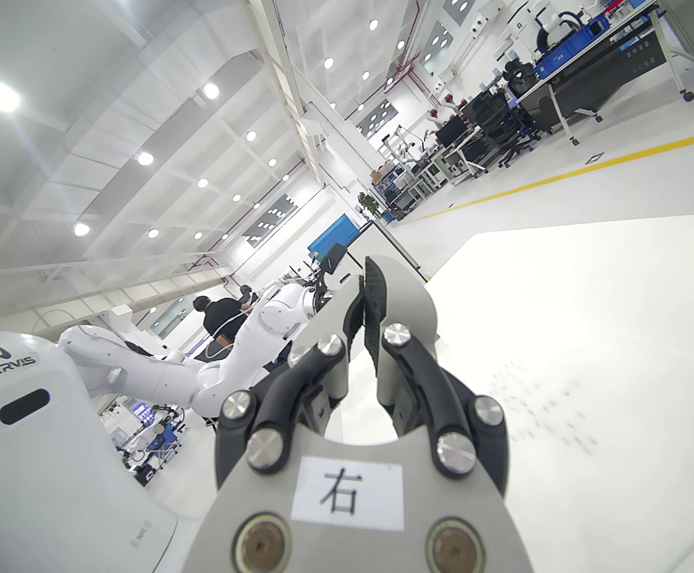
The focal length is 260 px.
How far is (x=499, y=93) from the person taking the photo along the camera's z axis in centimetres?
382.4

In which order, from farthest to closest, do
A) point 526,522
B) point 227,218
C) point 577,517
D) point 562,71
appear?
point 227,218 > point 562,71 > point 526,522 > point 577,517

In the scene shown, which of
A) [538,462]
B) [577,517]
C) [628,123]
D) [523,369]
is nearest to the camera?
[577,517]

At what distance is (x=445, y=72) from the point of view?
6.318m

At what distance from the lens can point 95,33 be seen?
2.086 m

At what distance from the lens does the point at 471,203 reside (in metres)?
3.852

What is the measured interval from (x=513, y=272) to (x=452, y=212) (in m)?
4.148

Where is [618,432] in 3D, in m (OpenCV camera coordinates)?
(0.220, 0.135, 0.192)

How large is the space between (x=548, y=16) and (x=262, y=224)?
6316 millimetres

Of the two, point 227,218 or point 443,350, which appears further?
point 227,218

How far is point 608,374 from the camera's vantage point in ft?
0.763

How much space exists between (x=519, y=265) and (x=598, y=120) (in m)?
3.412

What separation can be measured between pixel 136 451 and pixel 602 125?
790.4cm

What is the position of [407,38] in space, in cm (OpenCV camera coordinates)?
(140.4, -581.4, 623.6)

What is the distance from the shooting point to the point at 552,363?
289mm

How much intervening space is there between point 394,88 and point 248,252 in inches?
227.16

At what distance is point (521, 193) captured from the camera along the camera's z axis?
2724mm

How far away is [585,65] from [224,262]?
7345 mm

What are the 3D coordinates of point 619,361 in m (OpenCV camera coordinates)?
(0.259, 0.089, 0.232)

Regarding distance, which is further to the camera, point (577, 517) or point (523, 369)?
point (523, 369)

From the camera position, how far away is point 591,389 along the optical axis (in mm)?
234

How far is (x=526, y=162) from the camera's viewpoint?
3.377 m

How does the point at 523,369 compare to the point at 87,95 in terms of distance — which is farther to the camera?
the point at 87,95
